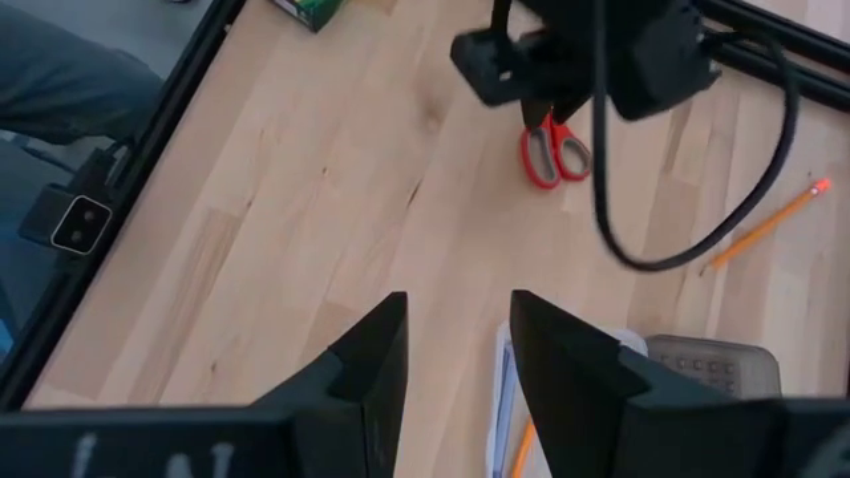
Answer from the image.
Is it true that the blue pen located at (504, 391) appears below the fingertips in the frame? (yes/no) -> Yes.
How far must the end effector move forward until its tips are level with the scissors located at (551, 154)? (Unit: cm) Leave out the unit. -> 35.3
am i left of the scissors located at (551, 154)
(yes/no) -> Yes.
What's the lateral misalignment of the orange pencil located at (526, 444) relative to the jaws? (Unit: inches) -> right 3.3
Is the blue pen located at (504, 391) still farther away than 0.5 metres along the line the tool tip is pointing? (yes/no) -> No.
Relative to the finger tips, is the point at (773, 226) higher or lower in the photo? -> Higher.
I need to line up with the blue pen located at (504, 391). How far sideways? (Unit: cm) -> right 6.5
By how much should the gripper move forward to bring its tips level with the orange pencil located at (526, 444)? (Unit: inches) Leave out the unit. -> 7.8
